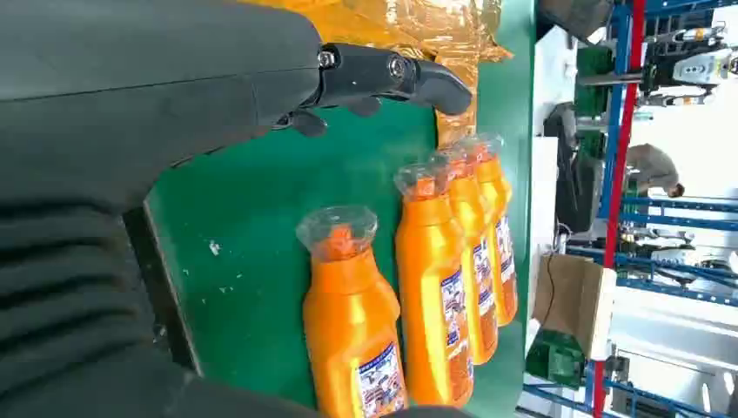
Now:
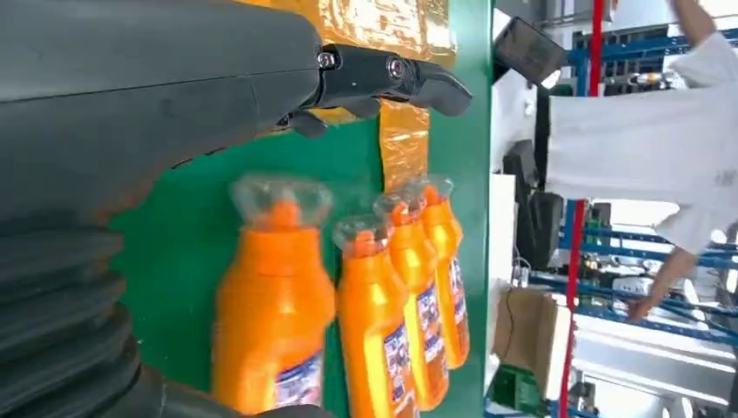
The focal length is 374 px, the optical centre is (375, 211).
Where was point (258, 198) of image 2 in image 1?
moved
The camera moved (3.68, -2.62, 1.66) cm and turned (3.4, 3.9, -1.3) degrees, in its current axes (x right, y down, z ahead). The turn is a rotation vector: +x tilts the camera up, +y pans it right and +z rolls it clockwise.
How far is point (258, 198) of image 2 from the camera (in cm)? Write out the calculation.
Same point in image 1: it moved, so can't triangulate
Depth ≈ 26.8 cm
